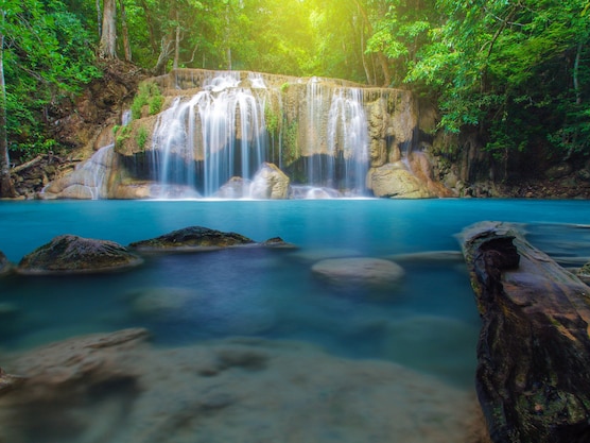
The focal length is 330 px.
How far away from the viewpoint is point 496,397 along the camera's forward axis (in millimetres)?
1002

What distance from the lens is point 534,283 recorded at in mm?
1599

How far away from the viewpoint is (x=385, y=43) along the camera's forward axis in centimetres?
1681

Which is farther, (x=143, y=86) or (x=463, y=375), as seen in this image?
(x=143, y=86)

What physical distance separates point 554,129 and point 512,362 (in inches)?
682

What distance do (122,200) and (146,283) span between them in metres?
12.6

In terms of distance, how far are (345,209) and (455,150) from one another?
33.3 feet

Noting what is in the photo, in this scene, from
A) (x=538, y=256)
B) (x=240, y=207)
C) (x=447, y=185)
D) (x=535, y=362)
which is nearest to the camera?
(x=535, y=362)

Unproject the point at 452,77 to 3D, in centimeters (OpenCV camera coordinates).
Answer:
(698, -638, 1437)

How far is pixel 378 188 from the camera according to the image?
15320mm

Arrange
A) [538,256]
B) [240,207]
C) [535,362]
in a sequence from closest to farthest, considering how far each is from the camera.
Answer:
[535,362]
[538,256]
[240,207]

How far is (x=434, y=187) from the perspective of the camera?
1597 centimetres

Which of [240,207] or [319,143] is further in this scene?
[319,143]

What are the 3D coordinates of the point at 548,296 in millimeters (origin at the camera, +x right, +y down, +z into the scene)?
(1108, 330, 1409)

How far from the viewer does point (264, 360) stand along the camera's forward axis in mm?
1531

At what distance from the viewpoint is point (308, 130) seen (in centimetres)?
1568

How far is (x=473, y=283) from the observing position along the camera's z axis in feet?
6.94

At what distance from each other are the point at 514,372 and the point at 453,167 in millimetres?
17886

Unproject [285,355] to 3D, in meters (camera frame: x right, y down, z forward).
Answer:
(-0.04, 0.64, 1.58)

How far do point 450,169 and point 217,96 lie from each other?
39.8 ft

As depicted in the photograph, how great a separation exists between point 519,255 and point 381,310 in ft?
3.12

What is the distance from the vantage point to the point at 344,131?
52.0ft

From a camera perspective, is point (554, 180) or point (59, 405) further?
point (554, 180)
